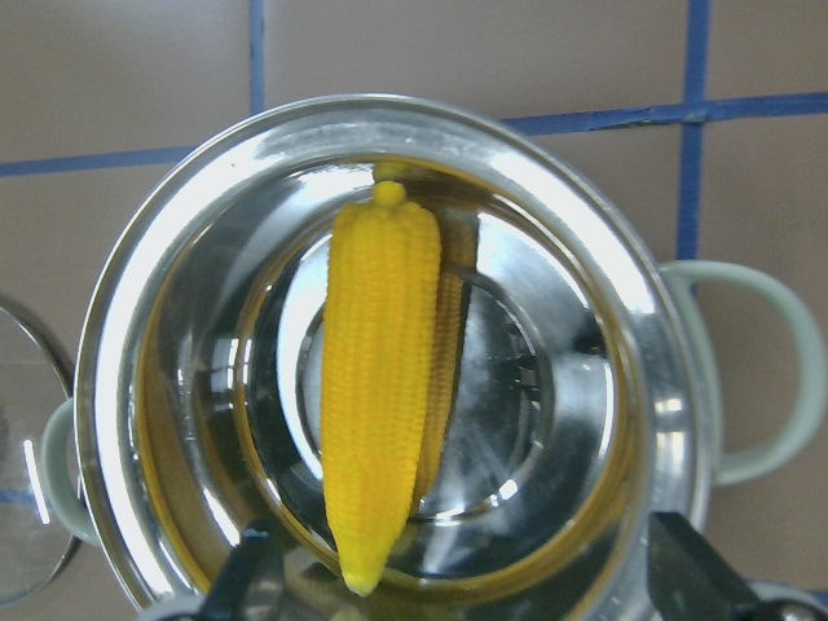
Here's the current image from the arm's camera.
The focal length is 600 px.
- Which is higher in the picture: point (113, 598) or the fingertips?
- The fingertips
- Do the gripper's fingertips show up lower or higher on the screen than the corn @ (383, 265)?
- Lower
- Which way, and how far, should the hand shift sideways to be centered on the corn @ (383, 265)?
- Left 2.7cm
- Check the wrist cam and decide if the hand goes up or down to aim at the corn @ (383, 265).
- Up
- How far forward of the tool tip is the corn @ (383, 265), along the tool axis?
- About 9.7cm
